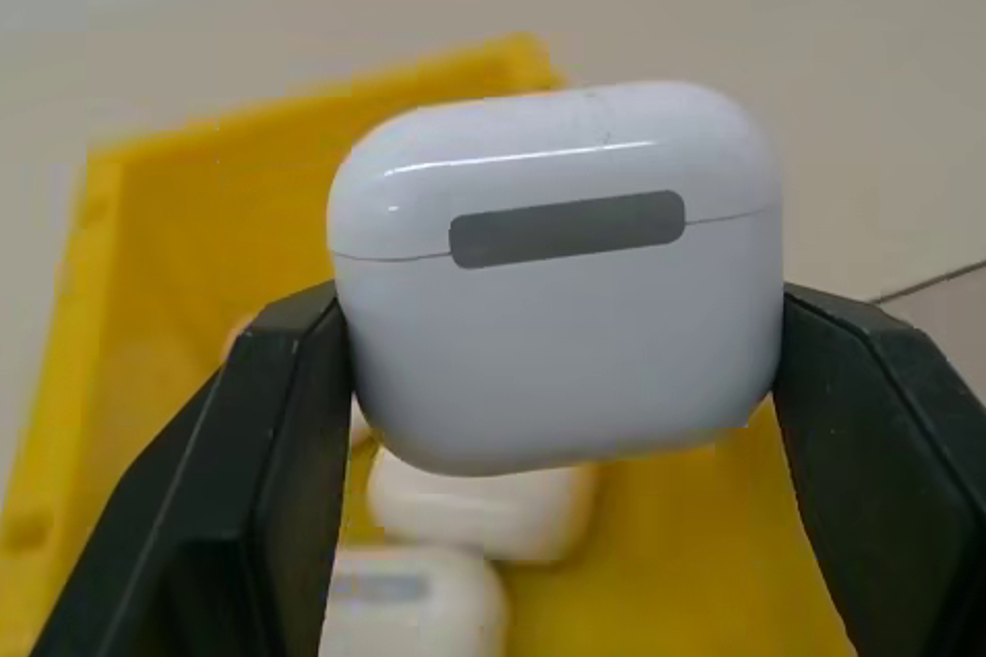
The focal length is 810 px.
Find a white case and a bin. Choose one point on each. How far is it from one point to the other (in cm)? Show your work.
White case: at (559, 273), depth ≈ 8.7 cm
Bin: at (174, 242), depth ≈ 19.7 cm
Gap in the image plane ≈ 8.4 cm
Depth gap = 19.7 − 8.7 = 11.0 cm
Total distance = √(gap in the image plane² + depth gap²) = √(8.4² + 11.0²) = 13.8 cm
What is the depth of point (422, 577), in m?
0.166
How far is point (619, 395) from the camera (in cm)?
9.0
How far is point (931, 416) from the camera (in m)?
0.067
